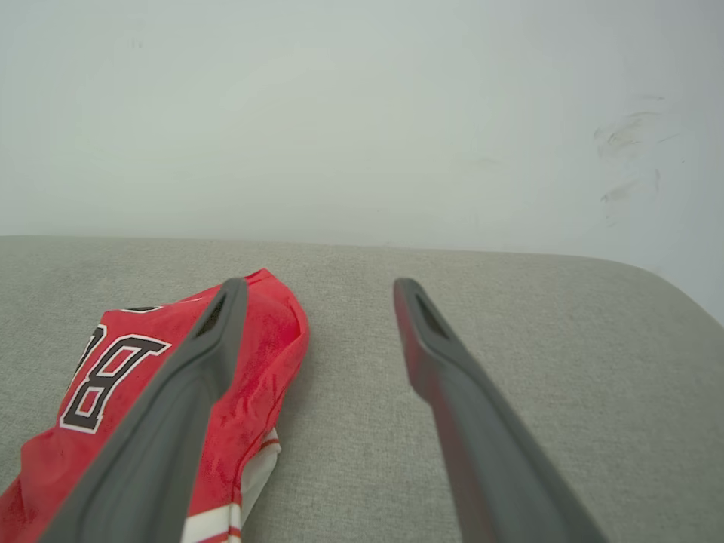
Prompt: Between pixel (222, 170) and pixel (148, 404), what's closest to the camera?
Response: pixel (148, 404)

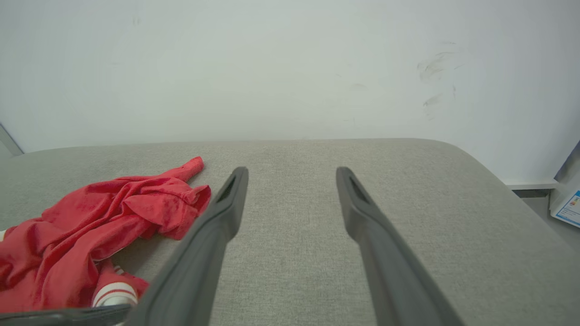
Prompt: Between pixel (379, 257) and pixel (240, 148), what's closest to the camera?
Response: pixel (379, 257)

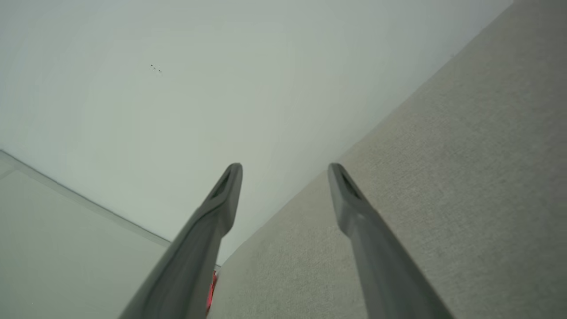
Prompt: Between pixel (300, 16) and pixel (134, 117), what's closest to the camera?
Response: pixel (300, 16)

